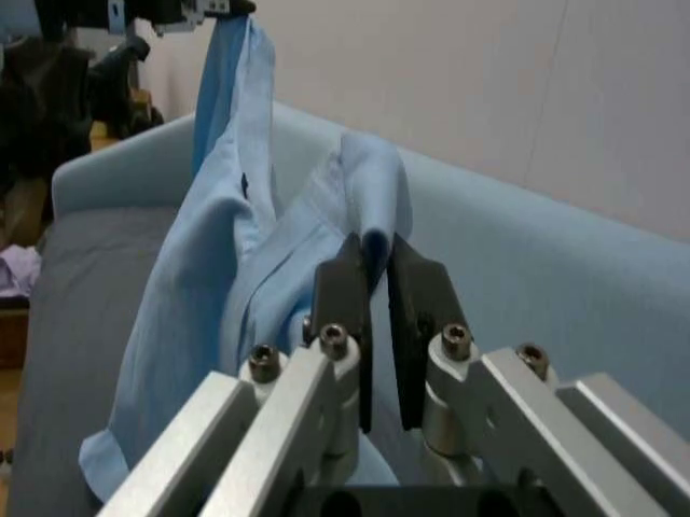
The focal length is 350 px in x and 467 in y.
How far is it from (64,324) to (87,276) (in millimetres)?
182

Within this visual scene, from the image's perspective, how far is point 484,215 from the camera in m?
0.567

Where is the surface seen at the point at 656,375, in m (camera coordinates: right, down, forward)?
(0.347, 0.096, 0.381)

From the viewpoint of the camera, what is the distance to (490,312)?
1.796 feet

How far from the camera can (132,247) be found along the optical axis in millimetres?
1052

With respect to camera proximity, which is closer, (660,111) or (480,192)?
(660,111)

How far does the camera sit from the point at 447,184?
0.641m

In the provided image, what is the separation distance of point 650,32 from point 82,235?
1.370 metres

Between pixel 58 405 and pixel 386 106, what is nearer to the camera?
pixel 58 405

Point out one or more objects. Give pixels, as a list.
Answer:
- shirt (243, 292)

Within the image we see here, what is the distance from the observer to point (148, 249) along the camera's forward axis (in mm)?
1056

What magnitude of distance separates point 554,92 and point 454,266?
0.834ft

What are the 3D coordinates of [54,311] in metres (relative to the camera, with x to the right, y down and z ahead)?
(-0.650, 0.088, 0.780)

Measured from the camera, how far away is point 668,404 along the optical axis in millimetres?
372

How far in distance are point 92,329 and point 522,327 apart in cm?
85.0

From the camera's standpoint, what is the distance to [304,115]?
1132 mm

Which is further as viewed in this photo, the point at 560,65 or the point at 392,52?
the point at 392,52

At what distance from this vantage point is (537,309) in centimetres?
48.7
